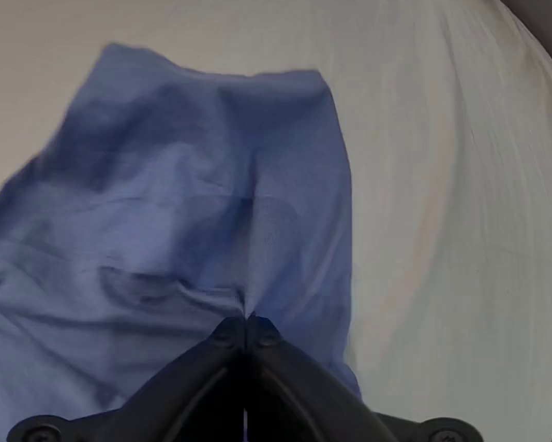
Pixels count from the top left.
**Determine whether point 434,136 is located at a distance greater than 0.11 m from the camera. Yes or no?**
yes

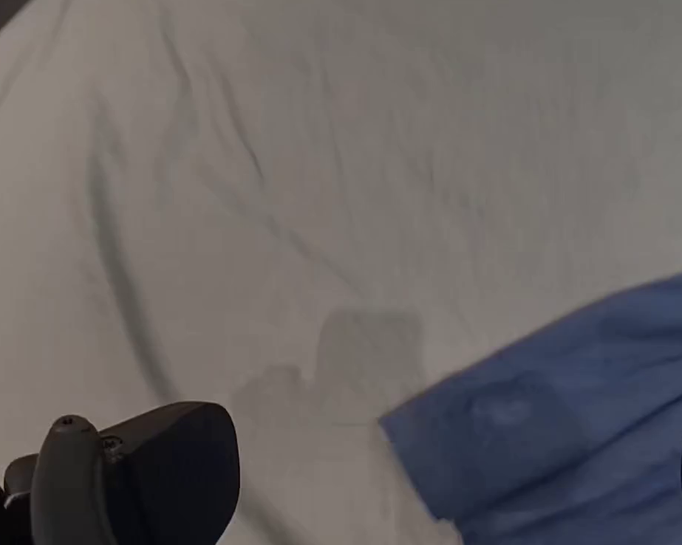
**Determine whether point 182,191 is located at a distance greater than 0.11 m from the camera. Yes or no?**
yes

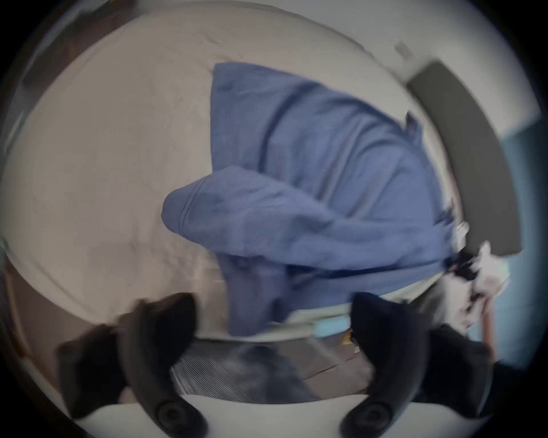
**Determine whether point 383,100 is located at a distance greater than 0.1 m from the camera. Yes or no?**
yes

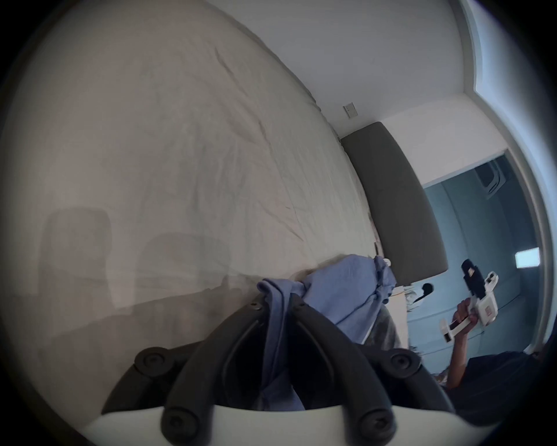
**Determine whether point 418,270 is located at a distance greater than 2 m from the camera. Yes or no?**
no

